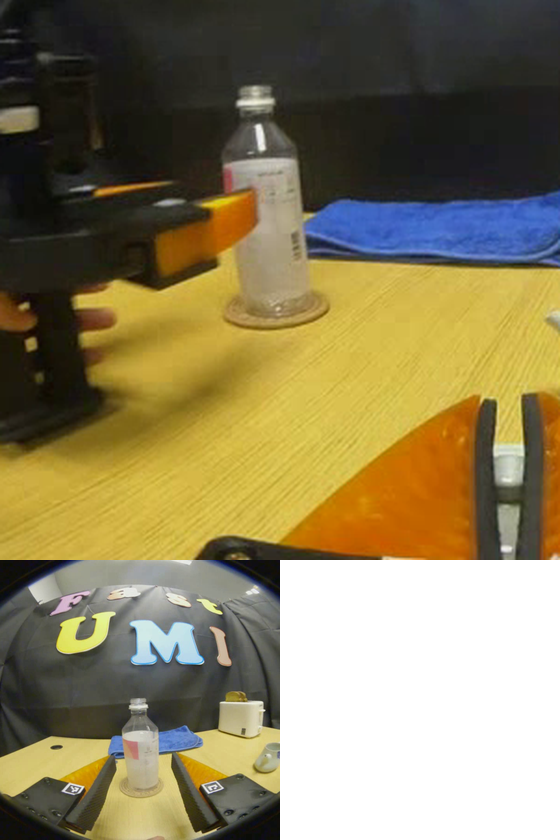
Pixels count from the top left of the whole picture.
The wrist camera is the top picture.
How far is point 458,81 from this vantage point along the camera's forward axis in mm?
619

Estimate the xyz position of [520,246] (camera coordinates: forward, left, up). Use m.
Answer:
(0.531, -0.227, 0.034)

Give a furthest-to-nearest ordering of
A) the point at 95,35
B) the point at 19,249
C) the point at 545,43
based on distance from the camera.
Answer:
the point at 95,35 > the point at 545,43 > the point at 19,249

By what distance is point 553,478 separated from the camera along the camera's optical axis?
0.106m

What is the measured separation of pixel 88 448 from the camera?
309mm

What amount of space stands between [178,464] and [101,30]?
2.740 feet

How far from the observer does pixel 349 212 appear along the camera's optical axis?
2.302 feet

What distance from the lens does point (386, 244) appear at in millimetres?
603

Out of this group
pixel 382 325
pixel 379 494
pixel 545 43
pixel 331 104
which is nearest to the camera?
pixel 379 494

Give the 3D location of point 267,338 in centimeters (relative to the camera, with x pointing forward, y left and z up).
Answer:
(44.7, 1.1, -4.9)

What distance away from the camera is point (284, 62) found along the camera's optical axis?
0.727 meters

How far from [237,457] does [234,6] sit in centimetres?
67.6

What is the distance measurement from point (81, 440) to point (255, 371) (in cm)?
13.3

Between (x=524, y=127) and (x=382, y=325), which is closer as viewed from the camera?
(x=382, y=325)

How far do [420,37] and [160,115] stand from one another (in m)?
0.429

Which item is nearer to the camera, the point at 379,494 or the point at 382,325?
the point at 379,494

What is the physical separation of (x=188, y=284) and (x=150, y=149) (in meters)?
0.423

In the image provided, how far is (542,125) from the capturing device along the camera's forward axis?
589mm

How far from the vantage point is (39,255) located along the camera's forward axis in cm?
24.9

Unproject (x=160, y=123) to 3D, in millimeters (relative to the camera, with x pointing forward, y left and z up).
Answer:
(880, 195, 256)

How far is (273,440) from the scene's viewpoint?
1.024ft

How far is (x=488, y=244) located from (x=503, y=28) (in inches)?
11.10
